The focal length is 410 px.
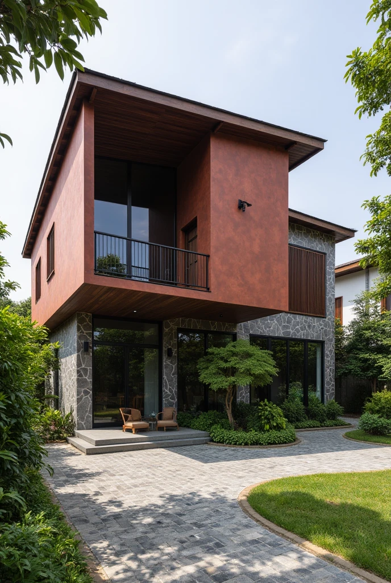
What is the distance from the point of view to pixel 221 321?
14.0 metres

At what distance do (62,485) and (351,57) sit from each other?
879 centimetres

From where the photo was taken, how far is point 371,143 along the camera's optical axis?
330 inches

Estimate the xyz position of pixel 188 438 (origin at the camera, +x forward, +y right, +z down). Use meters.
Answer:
(11.17, -0.19, 3.95)

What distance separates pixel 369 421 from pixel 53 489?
917 centimetres

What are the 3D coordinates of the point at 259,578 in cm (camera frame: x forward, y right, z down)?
(379, 59, 263)

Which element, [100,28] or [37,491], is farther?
[37,491]

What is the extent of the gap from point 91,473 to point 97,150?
8.52m

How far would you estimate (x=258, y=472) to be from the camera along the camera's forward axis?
25.8 ft

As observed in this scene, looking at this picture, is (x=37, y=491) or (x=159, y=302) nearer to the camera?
(x=37, y=491)

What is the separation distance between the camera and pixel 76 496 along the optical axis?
640 centimetres

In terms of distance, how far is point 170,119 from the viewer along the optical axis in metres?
10.2

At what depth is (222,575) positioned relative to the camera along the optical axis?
152 inches

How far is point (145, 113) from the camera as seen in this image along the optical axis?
9.86 meters

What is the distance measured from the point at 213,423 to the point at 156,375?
2.42 m

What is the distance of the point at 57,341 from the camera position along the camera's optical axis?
1406 centimetres

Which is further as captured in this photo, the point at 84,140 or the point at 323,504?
the point at 84,140

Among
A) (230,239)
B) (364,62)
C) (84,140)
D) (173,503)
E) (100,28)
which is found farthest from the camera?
(230,239)

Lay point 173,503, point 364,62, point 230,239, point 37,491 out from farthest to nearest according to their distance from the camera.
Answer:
point 230,239, point 364,62, point 173,503, point 37,491

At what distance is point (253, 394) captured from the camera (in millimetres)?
14594

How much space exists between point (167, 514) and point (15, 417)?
2.87 meters

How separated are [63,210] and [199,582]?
9.84 m

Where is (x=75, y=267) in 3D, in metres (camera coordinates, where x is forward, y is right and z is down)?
(9.45, -2.73, -0.55)
